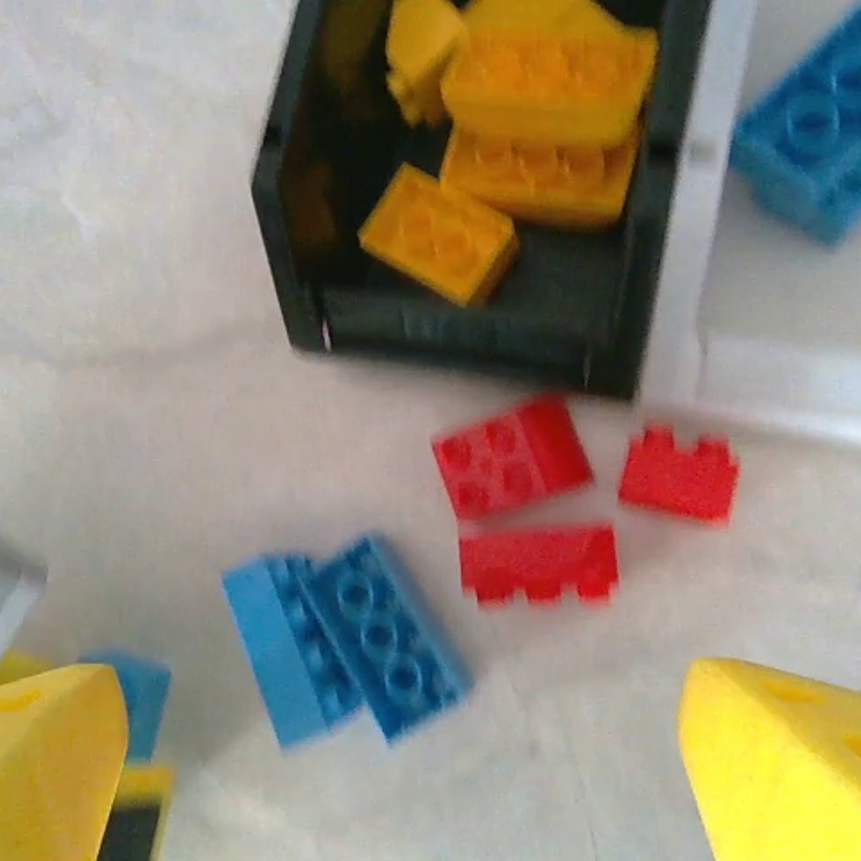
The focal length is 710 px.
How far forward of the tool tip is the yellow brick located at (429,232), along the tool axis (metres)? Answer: 0.187 m
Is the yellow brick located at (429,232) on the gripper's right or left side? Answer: Right
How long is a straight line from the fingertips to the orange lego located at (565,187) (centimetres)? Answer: 19.5 cm
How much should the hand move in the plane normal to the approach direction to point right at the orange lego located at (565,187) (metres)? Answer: 0.058 m right; 0.042 m up
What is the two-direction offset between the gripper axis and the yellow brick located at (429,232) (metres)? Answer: 0.012 m right; 0.026 m up
